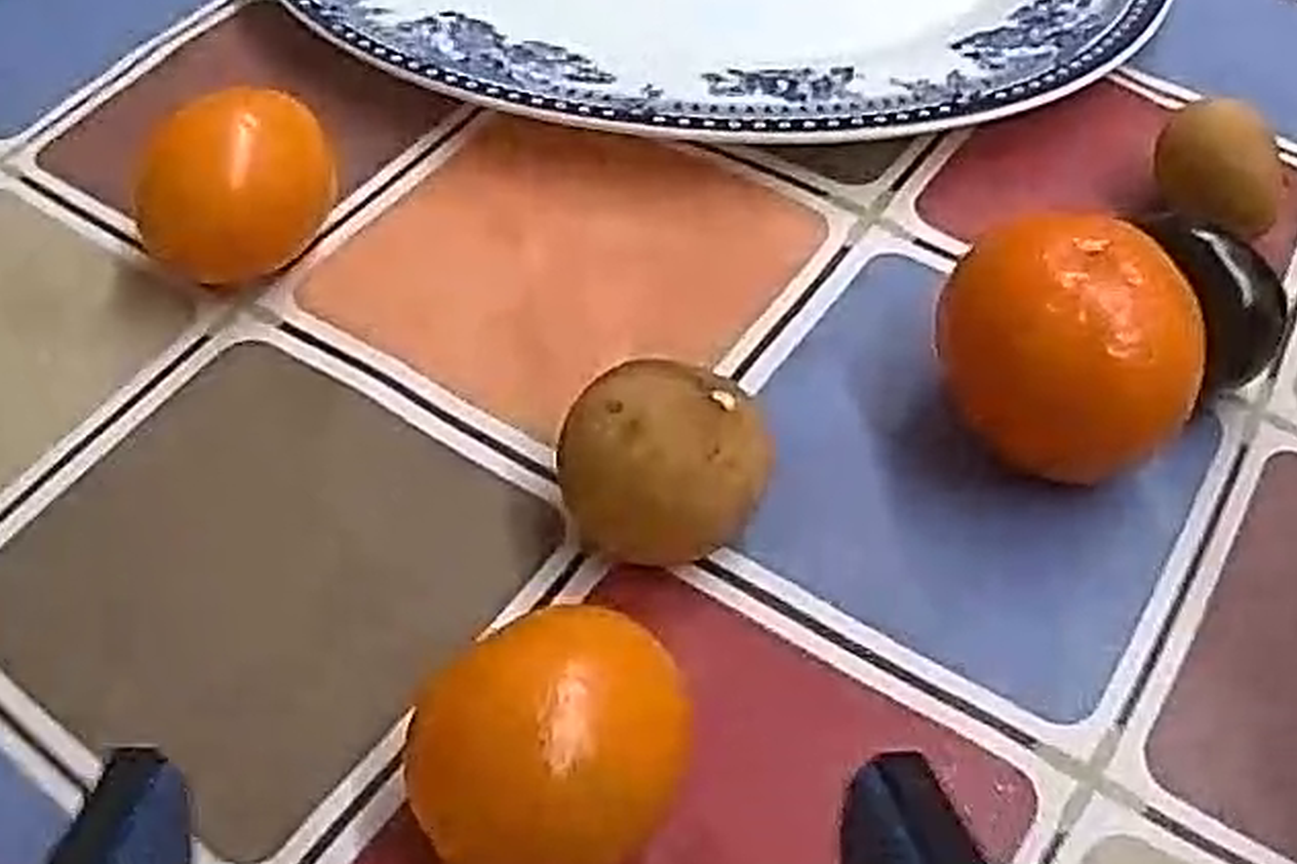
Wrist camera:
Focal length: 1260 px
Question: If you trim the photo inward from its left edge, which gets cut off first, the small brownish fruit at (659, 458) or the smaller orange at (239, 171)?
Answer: the smaller orange

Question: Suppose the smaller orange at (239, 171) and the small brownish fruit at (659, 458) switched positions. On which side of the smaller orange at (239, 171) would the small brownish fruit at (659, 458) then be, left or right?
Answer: left

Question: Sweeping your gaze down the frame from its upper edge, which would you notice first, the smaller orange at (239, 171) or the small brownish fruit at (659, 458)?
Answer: the smaller orange

